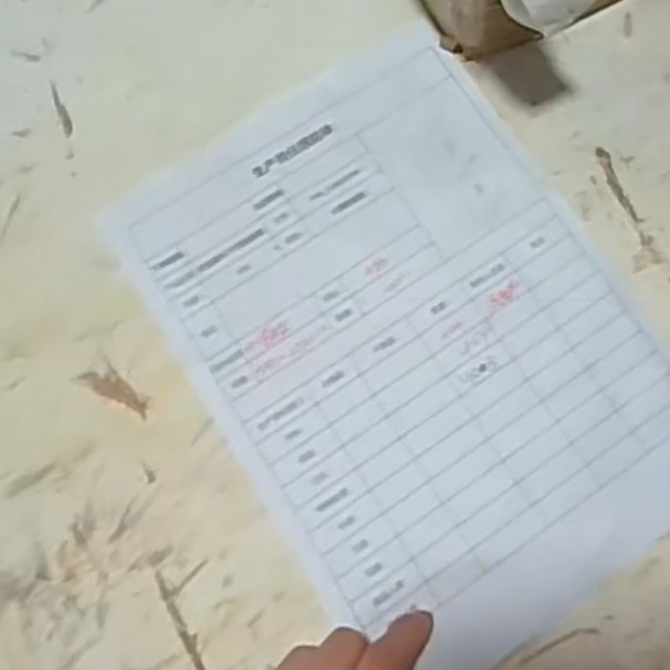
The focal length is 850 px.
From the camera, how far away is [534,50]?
0.450m

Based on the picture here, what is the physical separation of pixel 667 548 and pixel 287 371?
204mm

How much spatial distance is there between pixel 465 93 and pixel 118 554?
28.7 cm

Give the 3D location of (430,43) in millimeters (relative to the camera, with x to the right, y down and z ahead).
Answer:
(53, -163, 456)

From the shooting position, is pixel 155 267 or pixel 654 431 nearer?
pixel 654 431

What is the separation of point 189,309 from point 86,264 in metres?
0.059

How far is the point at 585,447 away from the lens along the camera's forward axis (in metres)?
0.411

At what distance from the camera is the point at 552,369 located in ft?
1.376

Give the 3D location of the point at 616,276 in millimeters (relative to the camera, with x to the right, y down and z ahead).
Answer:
(146, -30, 423)

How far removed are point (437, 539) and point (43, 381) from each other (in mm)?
210

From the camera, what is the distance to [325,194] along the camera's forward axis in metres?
0.453

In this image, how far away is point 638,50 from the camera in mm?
444

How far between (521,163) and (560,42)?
7.8cm

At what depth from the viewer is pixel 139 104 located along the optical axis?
47.6 centimetres

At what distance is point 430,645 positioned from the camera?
0.410 m

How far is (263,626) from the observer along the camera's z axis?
0.424m

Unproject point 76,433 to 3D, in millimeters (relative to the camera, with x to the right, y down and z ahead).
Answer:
(-122, 44, 453)

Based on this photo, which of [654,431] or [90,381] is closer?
[654,431]

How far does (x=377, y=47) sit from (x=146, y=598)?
0.987 ft

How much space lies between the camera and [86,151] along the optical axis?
0.477m
